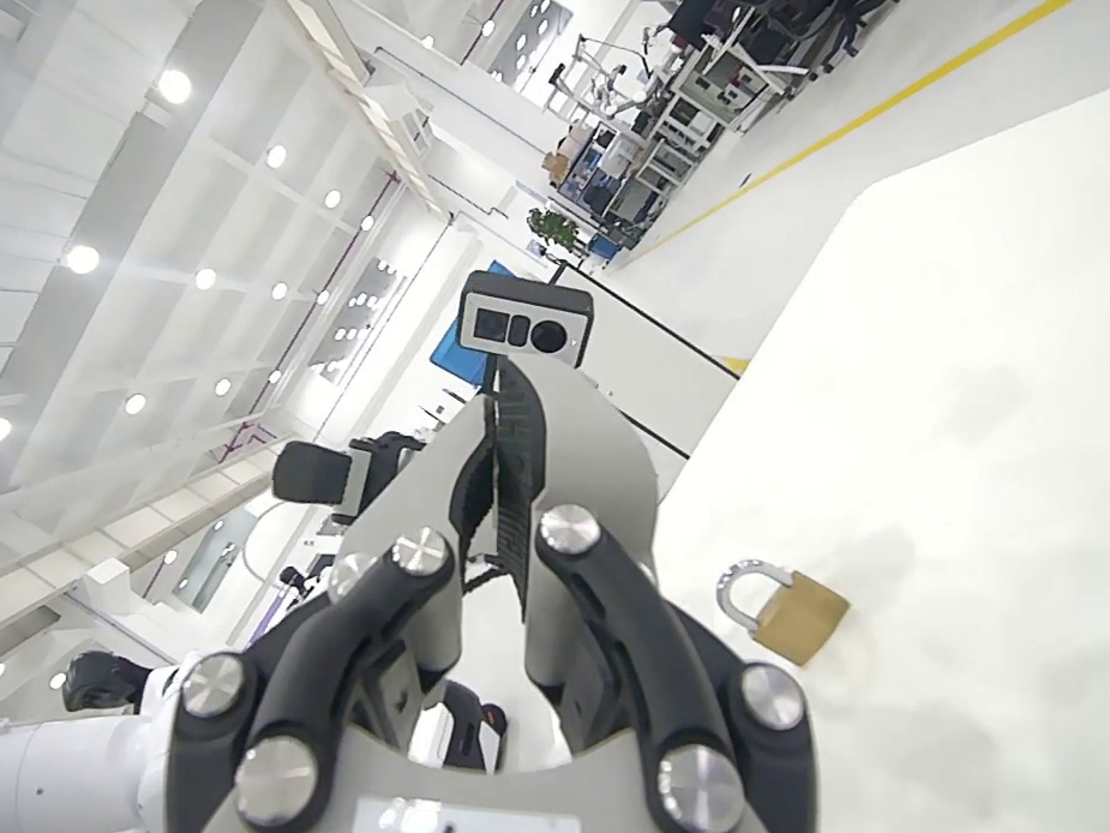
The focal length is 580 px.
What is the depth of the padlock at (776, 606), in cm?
31.2
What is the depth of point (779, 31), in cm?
408.3
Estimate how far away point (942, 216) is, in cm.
40.1
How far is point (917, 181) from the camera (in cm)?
46.0
